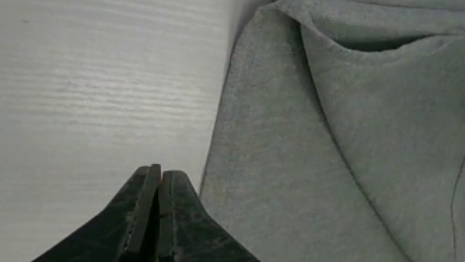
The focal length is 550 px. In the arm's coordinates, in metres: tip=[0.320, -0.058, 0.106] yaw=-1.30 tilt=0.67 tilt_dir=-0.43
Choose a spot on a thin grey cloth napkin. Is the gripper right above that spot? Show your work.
Thin grey cloth napkin: at (363, 133)
Spot straight below the gripper: (61, 75)
Offset right in the image: about 0.174 m
Offset up in the image: about -0.062 m
Image right, in the arm's axes = (cos(yaw), sin(yaw)) = (cos(-1.30), sin(-1.30)) = (0.267, -0.964)
Image up, in the arm's axes = (-sin(yaw), cos(yaw)) = (0.964, 0.267)
Move = offset right * image right + offset up * image up = 0.174 * (0.267, -0.964) + (-0.062) * (0.964, 0.267) = (-0.013, -0.184) m
Target = tip + move = (0.320, -0.058) + (-0.013, -0.184) = (0.307, -0.242) m
Length of the move = sqrt((-0.013)^2 + (-0.184)^2) = 0.184 m
Lined up (within 0.02 m)? 0.184 >= 0.02, so no
